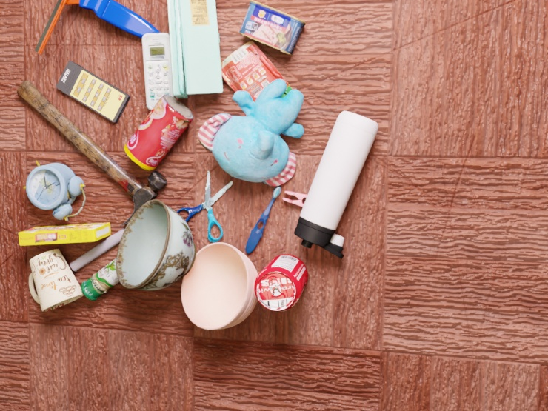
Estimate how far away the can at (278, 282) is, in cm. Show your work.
Edge pixels: (281, 254), (281, 311)
Real size across the view ≈ 9.3 cm
Apparent size = 311 - 254 = 57 px
Focal length ≈ 680 px
Depth = focal length * real size / apparent size = 680 * 9.3 / 57 = 110.9 cm
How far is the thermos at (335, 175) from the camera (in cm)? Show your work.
Edge pixels: (355, 112), (318, 245)
Real size across the view ≈ 22.7 cm
Apparent size = sqrt((355 - 318)^2 + (245 - 112)^2) = 138 px
Depth = focal length * real size / apparent size = 680 * 22.7 / 138 = 111.9 cm
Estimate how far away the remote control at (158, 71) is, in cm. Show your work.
Edge pixels: (146, 33), (151, 109)
Real size across the view ≈ 13.3 cm
Apparent size = sqrt((151 - 146)^2 + (109 - 33)^2) = 76 px
Depth = focal length * real size / apparent size = 680 * 13.3 / 76 = 119.0 cm
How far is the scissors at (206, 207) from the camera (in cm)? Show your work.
Edge pixels: (207, 171), (214, 242)
Real size across the view ≈ 12.7 cm
Apparent size = sqrt((214 - 207)^2 + (242 - 171)^2) = 71 px
Depth = focal length * real size / apparent size = 680 * 12.7 / 71 = 121.6 cm
